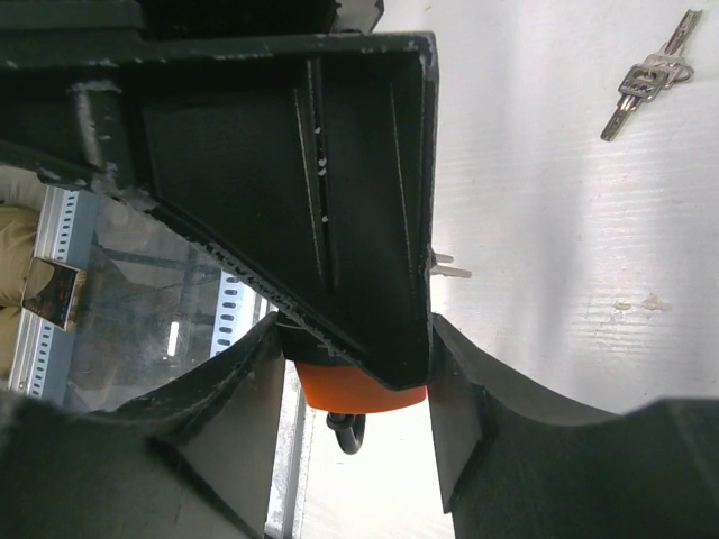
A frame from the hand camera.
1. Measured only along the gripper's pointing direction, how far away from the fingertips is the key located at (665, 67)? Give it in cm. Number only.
14.0
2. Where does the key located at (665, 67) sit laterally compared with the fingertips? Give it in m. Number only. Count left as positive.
-0.157
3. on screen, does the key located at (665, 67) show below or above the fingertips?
above
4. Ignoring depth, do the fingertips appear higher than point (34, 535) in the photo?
yes
